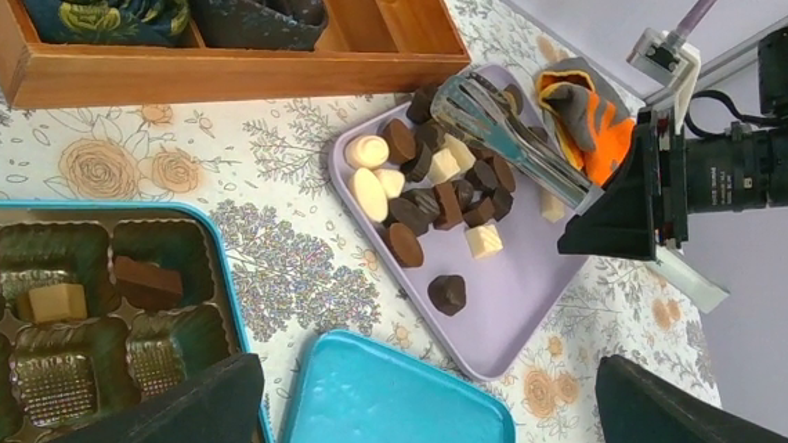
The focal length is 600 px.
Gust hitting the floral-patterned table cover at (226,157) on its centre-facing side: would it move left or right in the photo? left
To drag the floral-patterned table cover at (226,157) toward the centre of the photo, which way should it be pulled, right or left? right
